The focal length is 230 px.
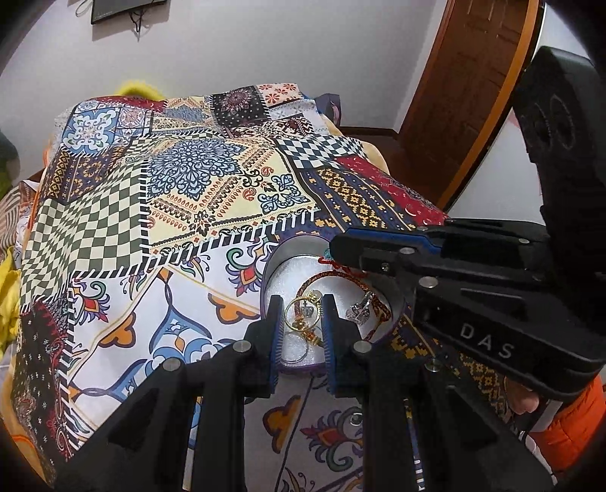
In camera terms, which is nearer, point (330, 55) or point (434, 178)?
point (330, 55)

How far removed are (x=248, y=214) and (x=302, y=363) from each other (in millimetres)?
147

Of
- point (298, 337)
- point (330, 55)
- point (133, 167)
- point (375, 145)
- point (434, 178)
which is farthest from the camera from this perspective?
point (375, 145)

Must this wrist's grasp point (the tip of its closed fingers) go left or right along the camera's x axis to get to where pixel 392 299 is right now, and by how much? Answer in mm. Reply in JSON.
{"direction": "right", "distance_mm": 61}

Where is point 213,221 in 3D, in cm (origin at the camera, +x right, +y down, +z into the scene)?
(-8.2, -2.0, 20.1)

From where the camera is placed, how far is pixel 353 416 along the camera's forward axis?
0.402 ft

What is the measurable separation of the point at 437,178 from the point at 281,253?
6.286 feet

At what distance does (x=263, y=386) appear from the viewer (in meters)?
0.066

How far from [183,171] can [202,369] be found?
225 millimetres

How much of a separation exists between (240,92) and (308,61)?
36.27 inches

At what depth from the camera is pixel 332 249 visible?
0.448ft

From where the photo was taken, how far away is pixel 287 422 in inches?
4.60

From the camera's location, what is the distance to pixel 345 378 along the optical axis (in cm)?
6.8

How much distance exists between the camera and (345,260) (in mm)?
132

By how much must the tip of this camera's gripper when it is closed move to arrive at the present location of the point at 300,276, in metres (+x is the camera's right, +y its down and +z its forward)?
(-0.003, -0.012, 0.032)

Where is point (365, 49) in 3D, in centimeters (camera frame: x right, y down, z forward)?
(42.7, -134.9, 115.5)

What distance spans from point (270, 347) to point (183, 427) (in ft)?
0.147

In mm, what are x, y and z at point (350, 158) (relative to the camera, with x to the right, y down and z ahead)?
(77, -143, 364)

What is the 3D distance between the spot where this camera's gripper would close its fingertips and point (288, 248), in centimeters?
5.4

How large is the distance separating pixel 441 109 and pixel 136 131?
195.9 cm

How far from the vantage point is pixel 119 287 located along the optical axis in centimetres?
14.6

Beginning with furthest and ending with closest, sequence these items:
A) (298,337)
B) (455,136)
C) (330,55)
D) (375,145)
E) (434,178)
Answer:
(375,145)
(434,178)
(455,136)
(330,55)
(298,337)

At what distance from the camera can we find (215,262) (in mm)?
183

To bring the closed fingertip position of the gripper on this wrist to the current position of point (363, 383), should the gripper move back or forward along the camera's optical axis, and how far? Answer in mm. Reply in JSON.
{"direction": "back", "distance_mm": 65}

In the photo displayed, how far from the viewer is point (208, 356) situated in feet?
0.452

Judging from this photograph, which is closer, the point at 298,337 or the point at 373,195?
the point at 298,337
